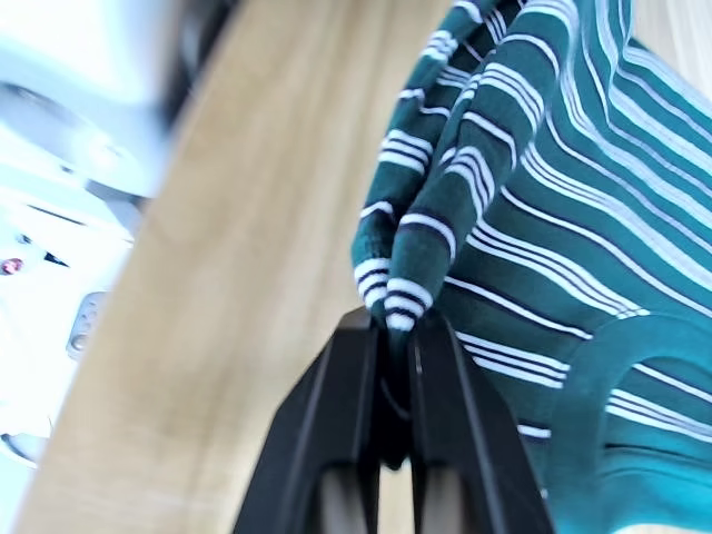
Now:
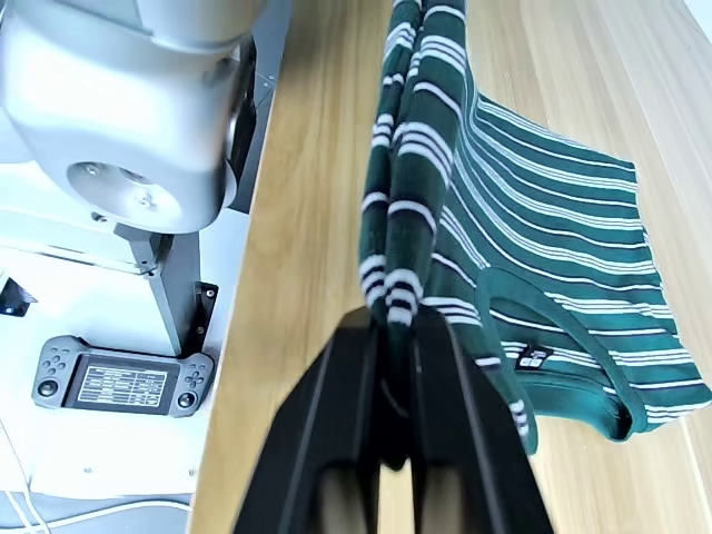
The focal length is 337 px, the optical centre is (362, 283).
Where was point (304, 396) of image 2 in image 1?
on the gripper
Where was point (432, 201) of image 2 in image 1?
moved
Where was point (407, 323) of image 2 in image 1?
on the gripper
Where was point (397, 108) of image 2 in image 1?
on the gripper
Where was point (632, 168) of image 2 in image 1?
out of view
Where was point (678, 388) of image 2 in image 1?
out of view
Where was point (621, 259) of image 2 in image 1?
out of view
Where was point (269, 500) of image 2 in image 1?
on the gripper
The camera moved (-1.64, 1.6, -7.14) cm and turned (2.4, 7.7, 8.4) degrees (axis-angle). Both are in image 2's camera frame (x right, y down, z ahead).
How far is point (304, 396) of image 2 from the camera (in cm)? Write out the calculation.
Match in image 1: it moves with the camera, so can't triangulate
Depth by eye ≈ 6.4 cm
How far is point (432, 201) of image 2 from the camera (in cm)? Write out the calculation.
Match in image 1: it moved, so can't triangulate
Depth by eye ≈ 8.5 cm
